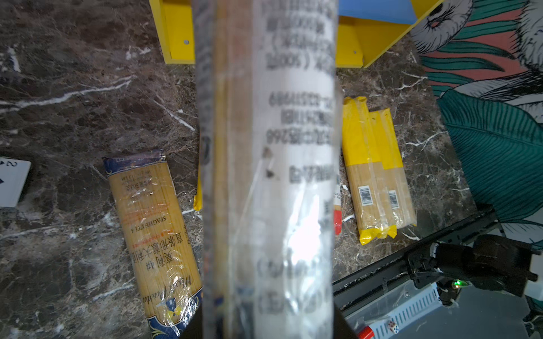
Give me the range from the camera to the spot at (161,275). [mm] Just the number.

262

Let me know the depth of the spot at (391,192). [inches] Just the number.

17.0

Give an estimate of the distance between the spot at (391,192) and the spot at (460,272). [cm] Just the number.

19.3

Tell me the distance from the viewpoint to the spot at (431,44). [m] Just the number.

0.660

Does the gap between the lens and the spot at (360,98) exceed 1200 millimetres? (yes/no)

No.

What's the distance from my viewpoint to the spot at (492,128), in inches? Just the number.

21.8

